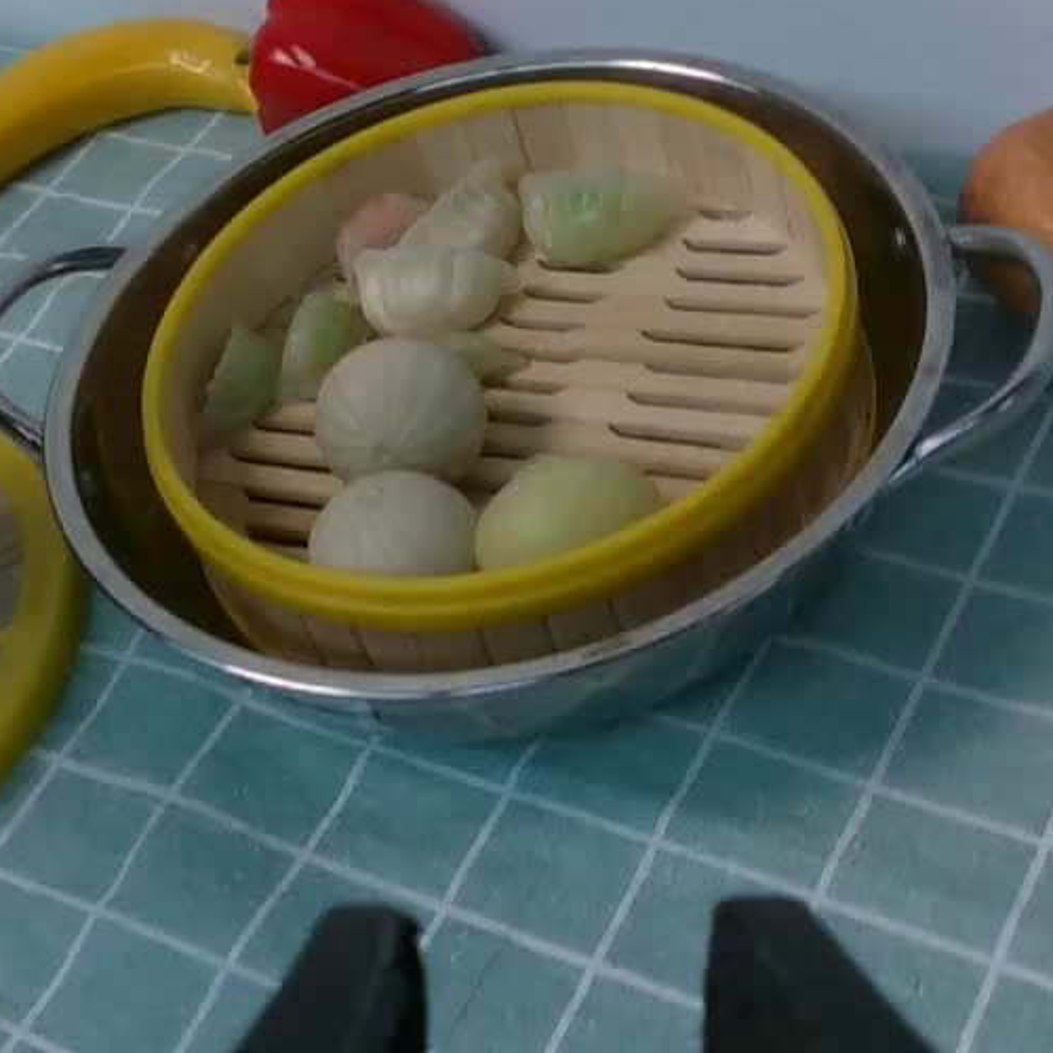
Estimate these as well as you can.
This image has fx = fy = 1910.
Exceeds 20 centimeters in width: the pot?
yes
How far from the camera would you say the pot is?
51.1 centimeters
